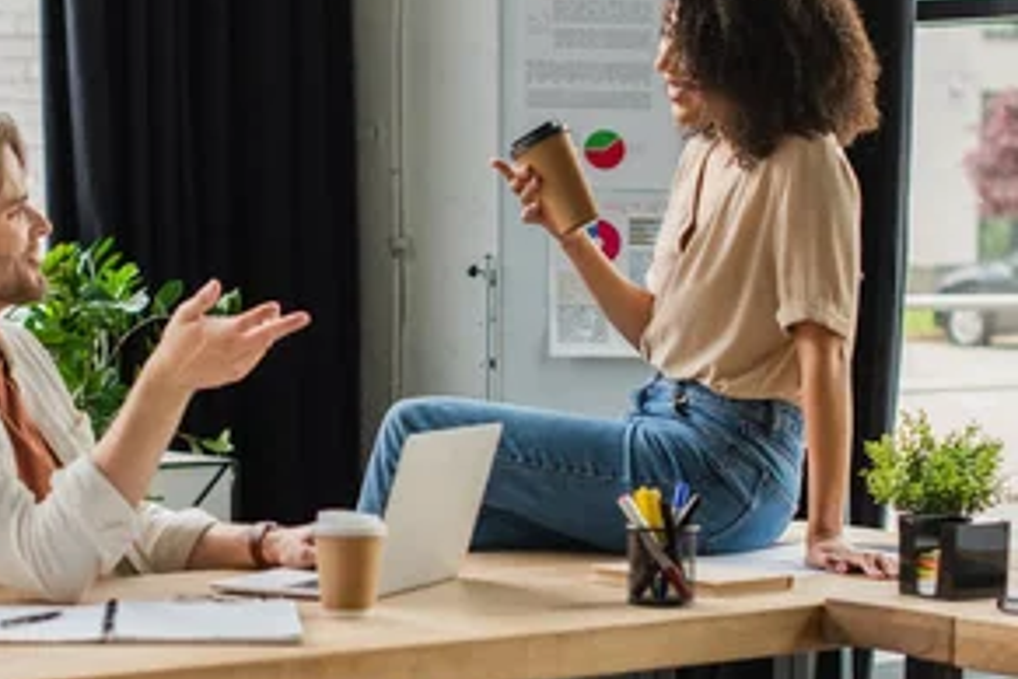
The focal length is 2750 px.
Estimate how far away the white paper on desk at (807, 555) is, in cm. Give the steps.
Edge pixels: (712, 556), (896, 566)
True size ≈ 22.7 cm
Apparent size = √((896 − 712)² + (566 − 556)²) = 184 px
Distance = focal length × true size ÷ apparent size = 2750 × 22.7 ÷ 184 = 339.3 cm
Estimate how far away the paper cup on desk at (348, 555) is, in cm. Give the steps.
Edge pixels: (347, 510), (347, 613)
True size ≈ 10.7 cm
Apparent size = 613 − 510 = 103 px
Distance = focal length × true size ÷ apparent size = 2750 × 10.7 ÷ 103 = 285.7 cm
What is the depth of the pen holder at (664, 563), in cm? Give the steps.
Edge pixels: (661, 531), (661, 608)
True size ≈ 8.4 cm
Apparent size = 608 − 531 = 77 px
Distance = focal length × true size ÷ apparent size = 2750 × 8.4 ÷ 77 = 300.0 cm
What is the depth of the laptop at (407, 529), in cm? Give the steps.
Edge pixels: (270, 596), (494, 425)
True size ≈ 30.9 cm
Apparent size = √((494 − 270)² + (596 − 425)²) = 282 px
Distance = focal length × true size ÷ apparent size = 2750 × 30.9 ÷ 282 = 301.3 cm
